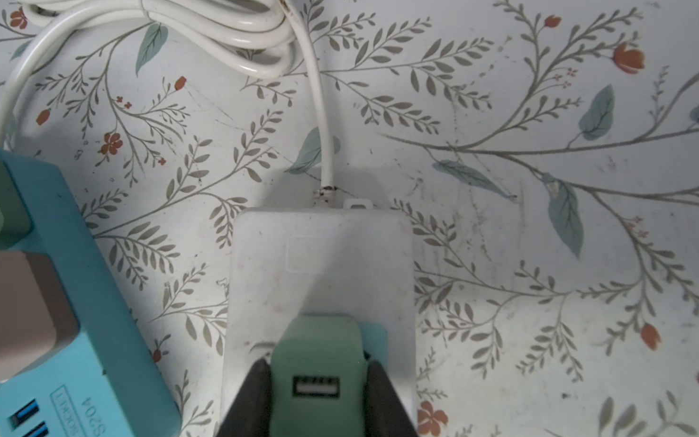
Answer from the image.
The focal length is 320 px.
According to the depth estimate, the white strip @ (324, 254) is 13.5 cm from the camera.
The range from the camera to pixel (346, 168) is 17.0 cm.
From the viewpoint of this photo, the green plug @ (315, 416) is 8.5 cm away.
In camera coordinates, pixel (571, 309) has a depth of 16.5 cm.
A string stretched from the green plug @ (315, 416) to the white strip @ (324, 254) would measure 6.0 cm.
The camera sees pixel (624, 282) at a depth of 16.7 cm.
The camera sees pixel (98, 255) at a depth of 15.9 cm.
